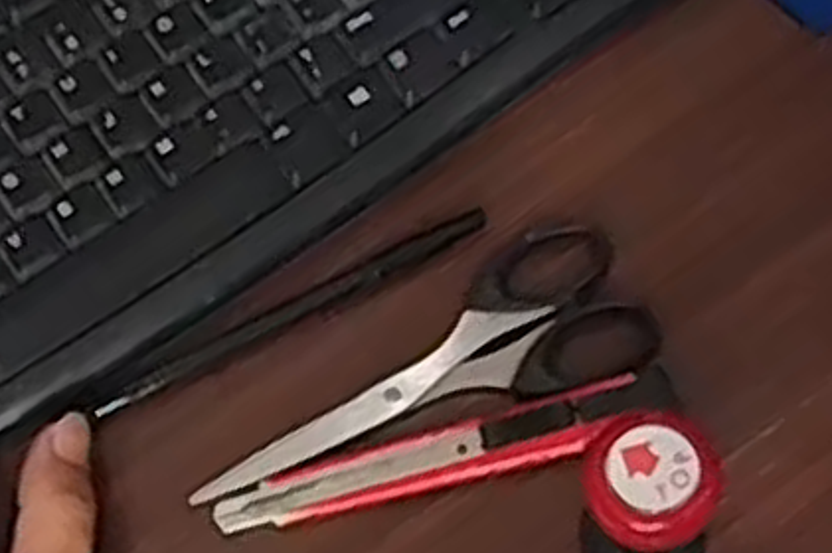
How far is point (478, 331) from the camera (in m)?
0.43
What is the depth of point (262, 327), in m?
0.44
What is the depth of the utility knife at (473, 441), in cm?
41.8
